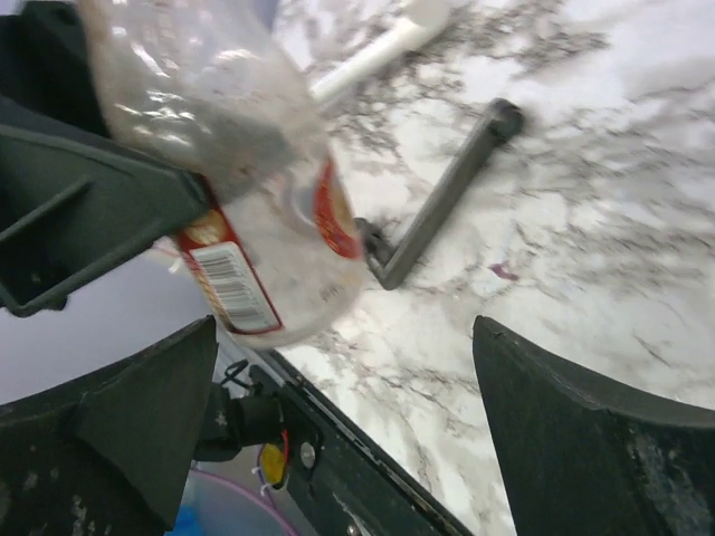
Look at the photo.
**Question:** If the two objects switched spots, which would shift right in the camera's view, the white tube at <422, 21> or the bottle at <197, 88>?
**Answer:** the bottle

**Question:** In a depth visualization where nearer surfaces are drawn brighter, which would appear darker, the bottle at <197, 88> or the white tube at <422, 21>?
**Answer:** the white tube

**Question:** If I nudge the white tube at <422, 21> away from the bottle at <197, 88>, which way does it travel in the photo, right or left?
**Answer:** right

